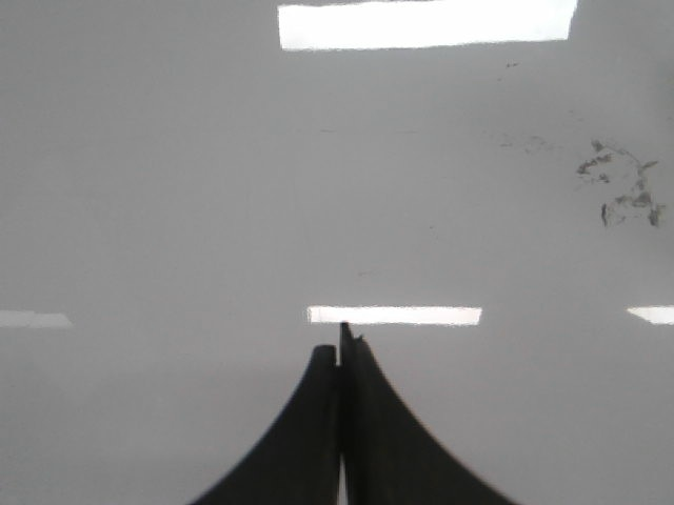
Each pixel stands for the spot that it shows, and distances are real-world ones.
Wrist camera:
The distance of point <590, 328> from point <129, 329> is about 29.1 cm.
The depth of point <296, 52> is 36.5 cm.
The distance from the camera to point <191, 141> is 35.6 cm.
